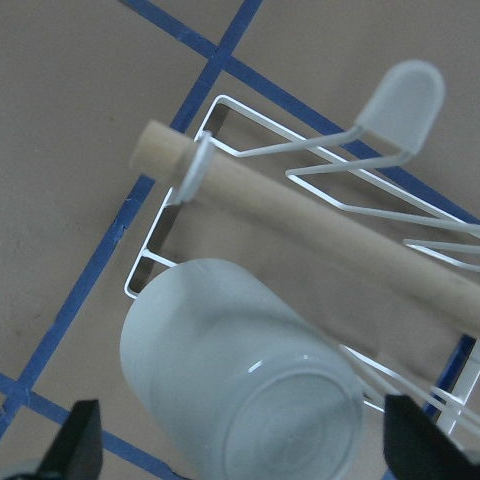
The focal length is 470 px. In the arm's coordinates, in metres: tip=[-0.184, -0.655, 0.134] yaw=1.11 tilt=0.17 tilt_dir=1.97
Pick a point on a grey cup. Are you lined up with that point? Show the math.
Grey cup: at (243, 380)
Spot straight below the gripper: (239, 407)
Gap right in the picture ≈ -0.004 m
Gap up in the picture ≈ 0.017 m
Picture right, in the arm's axes = (cos(yaw), sin(yaw)) = (cos(1.11), sin(1.11)) = (0.445, 0.896)
Picture up, in the arm's axes = (-sin(yaw), cos(yaw)) = (-0.896, 0.445)
Move = gap right × picture right + gap up × picture up = -0.004 × (0.445, 0.896) + 0.017 × (-0.896, 0.445) = (-0.017, 0.004) m
Goal = tip + move = (-0.184, -0.655) + (-0.017, 0.004) = (-0.201, -0.651) m
Distance to move = √((-0.017)² + 0.004²) = 0.017 m
Lined up (within 0.02 m)? 0.017 < 0.02, so yes
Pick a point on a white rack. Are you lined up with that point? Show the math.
White rack: at (402, 99)
Spot straight below the gripper: (239, 407)
Gap right in the picture ≈ 0.043 m
Gap up in the picture ≈ 0.096 m
Picture right, in the arm's axes = (cos(yaw), sin(yaw)) = (cos(1.11), sin(1.11)) = (0.445, 0.896)
Picture up, in the arm's axes = (-sin(yaw), cos(yaw)) = (-0.896, 0.445)
Move = gap right × picture right + gap up × picture up = 0.043 × (0.445, 0.896) + 0.096 × (-0.896, 0.445) = (-0.067, 0.081) m
Goal = tip + move = (-0.184, -0.655) + (-0.067, 0.081) = (-0.251, -0.574) m
Distance to move = √((-0.067)² + 0.081²) = 0.105 m
Lined up (within 0.02 m)? 0.105 ≥ 0.02, so no
